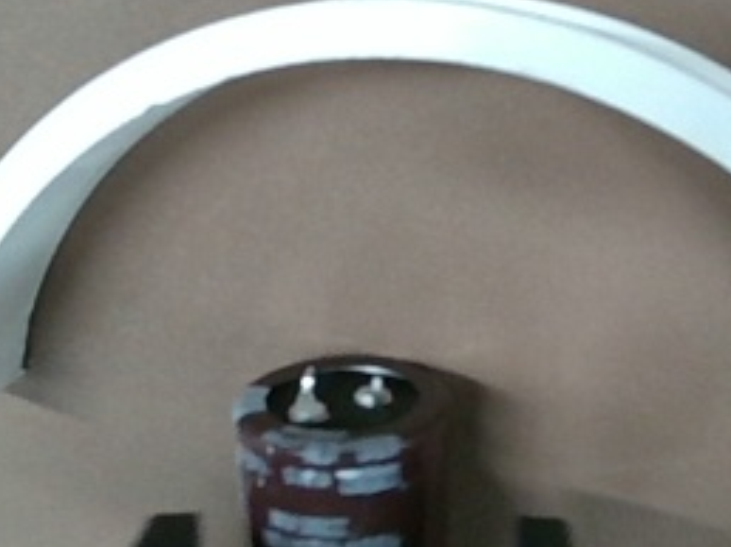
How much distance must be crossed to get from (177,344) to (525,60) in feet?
0.27

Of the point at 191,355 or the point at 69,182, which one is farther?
the point at 191,355

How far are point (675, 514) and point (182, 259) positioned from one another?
0.277 ft

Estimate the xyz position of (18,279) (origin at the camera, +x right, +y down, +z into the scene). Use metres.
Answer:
(-0.054, 0.001, 0.174)

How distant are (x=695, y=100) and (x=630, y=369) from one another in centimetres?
5.0

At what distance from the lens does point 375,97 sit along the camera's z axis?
15.6 cm

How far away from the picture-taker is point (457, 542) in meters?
0.18

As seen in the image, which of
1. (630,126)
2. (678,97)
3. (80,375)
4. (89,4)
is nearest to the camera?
(678,97)

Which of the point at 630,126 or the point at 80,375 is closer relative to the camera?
the point at 630,126

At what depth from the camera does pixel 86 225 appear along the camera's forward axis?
7.04 inches

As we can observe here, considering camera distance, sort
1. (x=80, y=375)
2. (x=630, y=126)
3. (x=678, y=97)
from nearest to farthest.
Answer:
(x=678, y=97) < (x=630, y=126) < (x=80, y=375)

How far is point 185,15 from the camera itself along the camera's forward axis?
0.530 feet

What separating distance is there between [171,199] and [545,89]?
0.201ft

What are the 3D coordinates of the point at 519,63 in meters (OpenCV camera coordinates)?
(0.018, -0.024, 0.124)

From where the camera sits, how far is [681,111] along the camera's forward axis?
0.392 ft

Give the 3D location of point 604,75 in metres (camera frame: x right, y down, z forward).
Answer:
(0.027, -0.022, 0.121)

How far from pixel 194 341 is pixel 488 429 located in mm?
49

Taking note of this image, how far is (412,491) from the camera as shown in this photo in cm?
15.0

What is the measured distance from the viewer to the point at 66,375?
0.19 meters

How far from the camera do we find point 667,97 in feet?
0.39

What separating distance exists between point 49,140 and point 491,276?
64 mm

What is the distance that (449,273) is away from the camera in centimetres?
16.1
